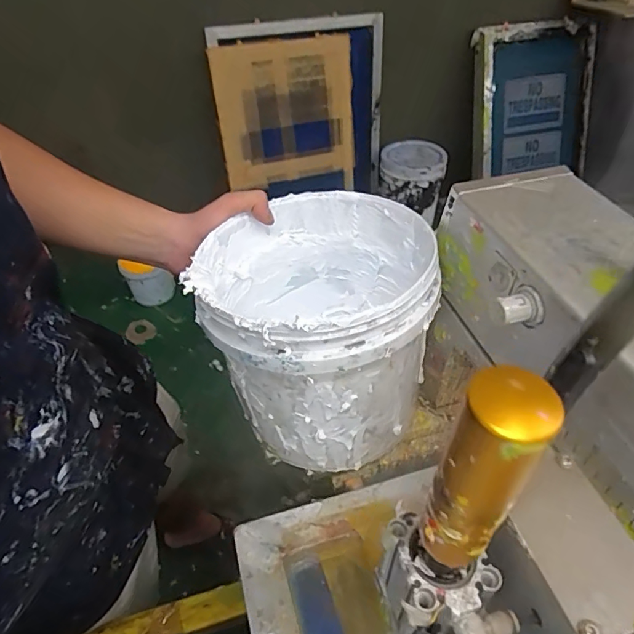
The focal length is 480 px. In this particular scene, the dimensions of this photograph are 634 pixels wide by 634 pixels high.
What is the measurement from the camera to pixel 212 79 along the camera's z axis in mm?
1952

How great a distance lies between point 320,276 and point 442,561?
385mm

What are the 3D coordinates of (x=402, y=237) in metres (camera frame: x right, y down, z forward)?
(0.086, -0.080, 0.482)

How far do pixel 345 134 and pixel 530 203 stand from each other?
1.931m

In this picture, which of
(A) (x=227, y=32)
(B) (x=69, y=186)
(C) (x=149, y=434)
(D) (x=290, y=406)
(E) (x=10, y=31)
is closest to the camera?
(D) (x=290, y=406)

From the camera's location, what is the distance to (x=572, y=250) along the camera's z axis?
33.5 cm

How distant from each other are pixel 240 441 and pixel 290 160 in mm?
1232

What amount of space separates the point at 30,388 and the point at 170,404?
1.474 ft

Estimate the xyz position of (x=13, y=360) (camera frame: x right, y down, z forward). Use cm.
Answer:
(-19.1, 2.7, 30.0)

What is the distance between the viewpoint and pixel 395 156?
7.448 feet

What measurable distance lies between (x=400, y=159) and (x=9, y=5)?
5.311ft

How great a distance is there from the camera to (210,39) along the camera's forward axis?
1890 millimetres

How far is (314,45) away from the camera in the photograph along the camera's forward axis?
1951 mm

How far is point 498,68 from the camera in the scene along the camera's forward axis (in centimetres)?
236.4

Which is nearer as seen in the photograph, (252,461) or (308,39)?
(252,461)

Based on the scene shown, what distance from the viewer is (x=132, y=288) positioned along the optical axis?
202.5 centimetres

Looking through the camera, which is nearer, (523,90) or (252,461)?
(252,461)

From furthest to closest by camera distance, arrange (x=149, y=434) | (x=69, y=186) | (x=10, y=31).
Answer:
(x=10, y=31) → (x=149, y=434) → (x=69, y=186)

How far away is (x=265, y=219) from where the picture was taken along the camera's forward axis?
1.596 feet

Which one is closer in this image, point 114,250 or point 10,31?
point 114,250

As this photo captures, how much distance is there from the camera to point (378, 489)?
49.0 cm

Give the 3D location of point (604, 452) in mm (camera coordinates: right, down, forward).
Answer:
(173, 82, 287)

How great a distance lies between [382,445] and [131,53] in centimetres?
121.3
